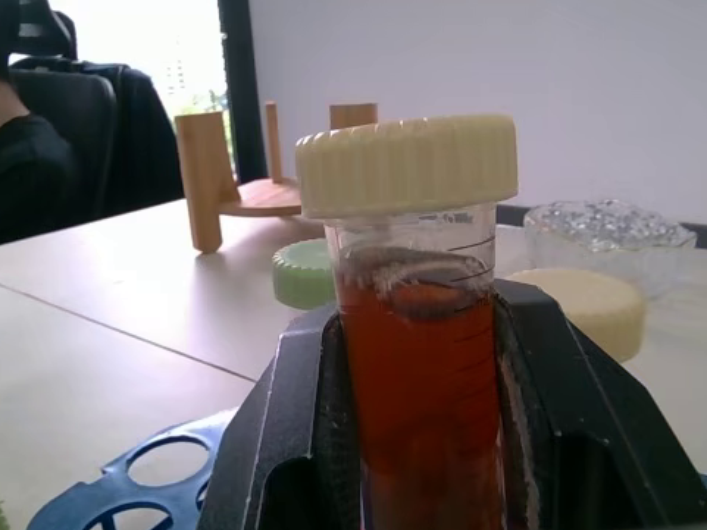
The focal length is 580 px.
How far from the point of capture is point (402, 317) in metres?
0.079

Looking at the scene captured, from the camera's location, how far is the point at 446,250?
0.079 meters

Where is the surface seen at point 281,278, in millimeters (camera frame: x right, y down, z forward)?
(-19, 4, 155)

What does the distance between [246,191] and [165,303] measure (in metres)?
0.217

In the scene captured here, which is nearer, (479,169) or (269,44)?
(479,169)

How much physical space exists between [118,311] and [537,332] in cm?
40.8

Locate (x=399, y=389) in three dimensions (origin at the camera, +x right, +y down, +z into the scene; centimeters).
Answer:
(0.6, 1.8, 8.1)

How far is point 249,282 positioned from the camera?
0.492m

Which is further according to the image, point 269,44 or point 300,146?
point 269,44

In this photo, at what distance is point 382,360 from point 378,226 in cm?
1.9

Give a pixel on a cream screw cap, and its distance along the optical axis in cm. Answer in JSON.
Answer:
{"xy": [407, 169], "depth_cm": 7.3}

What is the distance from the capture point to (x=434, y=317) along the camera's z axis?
0.258 ft

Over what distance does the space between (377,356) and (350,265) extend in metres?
0.013

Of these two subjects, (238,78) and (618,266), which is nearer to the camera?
(618,266)

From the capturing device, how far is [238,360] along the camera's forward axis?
1.156 ft

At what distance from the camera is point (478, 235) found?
0.262ft

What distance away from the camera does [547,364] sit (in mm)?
70

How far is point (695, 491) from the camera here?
6.3cm
